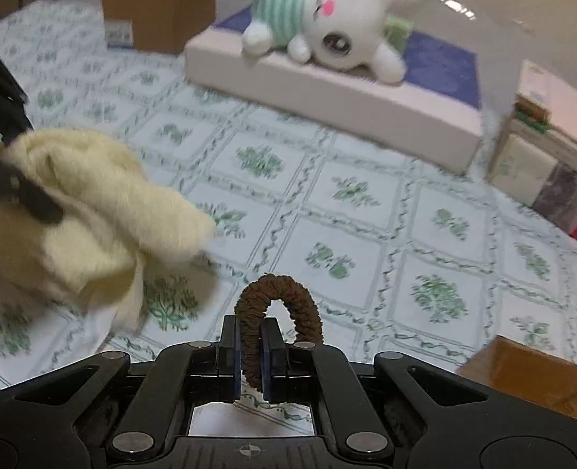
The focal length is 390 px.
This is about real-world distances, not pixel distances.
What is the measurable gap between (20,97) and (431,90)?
40.9 cm

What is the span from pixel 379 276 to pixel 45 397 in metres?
0.284

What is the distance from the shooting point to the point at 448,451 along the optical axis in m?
0.054

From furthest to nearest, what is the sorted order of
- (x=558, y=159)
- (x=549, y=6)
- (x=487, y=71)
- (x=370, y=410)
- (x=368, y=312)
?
(x=549, y=6) > (x=487, y=71) > (x=558, y=159) > (x=368, y=312) > (x=370, y=410)

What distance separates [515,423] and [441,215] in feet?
1.099

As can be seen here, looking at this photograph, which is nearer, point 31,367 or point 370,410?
point 370,410

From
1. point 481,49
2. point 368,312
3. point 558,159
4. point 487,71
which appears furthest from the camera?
point 481,49

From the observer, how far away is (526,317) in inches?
12.19

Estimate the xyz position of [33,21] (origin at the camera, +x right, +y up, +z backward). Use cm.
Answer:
(-47.5, 41.1, -56.9)

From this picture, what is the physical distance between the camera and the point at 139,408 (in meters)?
0.065

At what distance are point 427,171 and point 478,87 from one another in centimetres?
16.8

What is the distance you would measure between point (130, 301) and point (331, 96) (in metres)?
0.293

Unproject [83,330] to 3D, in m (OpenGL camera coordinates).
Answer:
(-0.148, -0.071, -0.259)

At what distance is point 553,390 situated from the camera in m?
0.236

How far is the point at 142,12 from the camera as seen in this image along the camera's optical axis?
1.536 ft

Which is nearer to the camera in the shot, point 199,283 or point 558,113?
point 199,283

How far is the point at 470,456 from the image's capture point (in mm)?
52

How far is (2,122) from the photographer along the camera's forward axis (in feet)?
0.651

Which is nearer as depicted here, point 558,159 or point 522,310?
point 522,310

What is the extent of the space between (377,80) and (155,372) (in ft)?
1.345

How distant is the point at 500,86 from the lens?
0.597 meters

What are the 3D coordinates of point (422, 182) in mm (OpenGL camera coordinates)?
(138, 52, -393)

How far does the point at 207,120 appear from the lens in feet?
1.388
